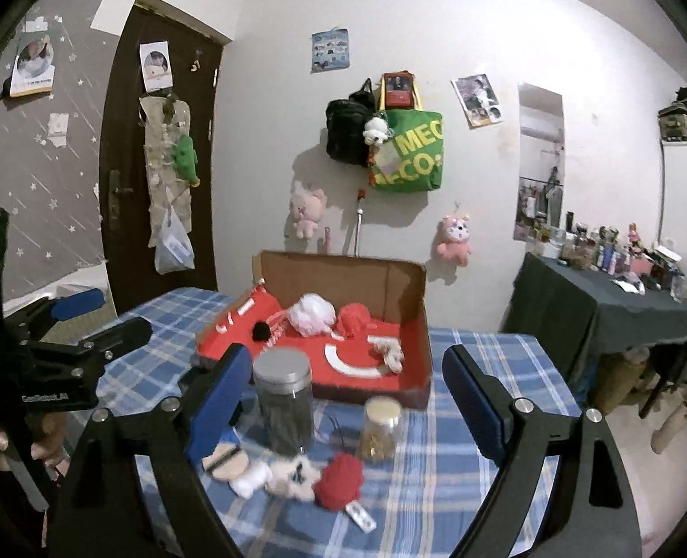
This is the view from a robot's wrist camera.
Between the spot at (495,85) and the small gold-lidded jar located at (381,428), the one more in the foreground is the small gold-lidded jar located at (381,428).
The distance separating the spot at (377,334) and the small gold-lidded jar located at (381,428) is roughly 11.9 in.
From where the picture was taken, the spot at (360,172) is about 51.6 in away.
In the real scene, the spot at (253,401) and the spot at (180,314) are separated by 14.0 in, point to point.
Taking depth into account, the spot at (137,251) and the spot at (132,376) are 37.9 in apart.
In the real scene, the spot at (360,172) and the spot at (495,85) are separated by 34.9 in, point to point.
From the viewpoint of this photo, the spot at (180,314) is 22.6 in away.
